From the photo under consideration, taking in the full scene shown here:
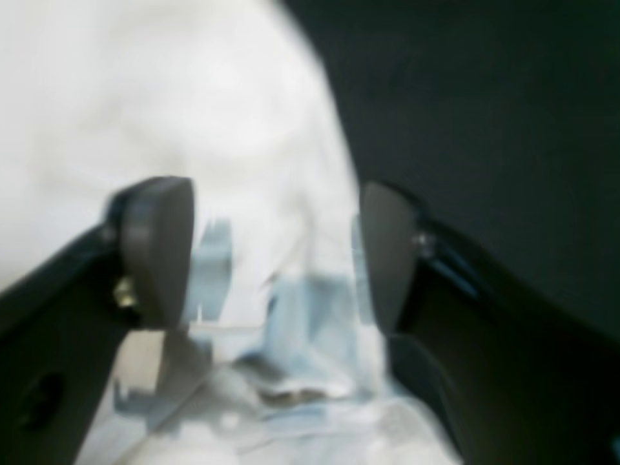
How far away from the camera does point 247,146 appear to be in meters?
0.169

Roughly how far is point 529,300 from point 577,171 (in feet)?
0.513

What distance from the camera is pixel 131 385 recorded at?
153 millimetres

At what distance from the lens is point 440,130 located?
17.8cm

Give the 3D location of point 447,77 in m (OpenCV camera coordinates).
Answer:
(0.065, -0.074, 0.176)

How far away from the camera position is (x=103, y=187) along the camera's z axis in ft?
0.533

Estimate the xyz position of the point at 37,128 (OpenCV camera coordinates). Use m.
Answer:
(-0.132, -0.051, 0.158)

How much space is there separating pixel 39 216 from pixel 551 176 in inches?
9.86

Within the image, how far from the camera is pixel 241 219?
168mm

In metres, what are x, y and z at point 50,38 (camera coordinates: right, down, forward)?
(-0.124, -0.093, 0.157)

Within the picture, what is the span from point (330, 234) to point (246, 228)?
0.041m

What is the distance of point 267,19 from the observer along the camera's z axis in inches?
6.58

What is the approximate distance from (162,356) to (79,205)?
0.083m

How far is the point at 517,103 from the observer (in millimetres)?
181

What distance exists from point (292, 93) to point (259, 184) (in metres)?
0.046

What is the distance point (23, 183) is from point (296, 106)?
0.138 metres

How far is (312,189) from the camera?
6.80 inches

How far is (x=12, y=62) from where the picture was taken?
15.5cm
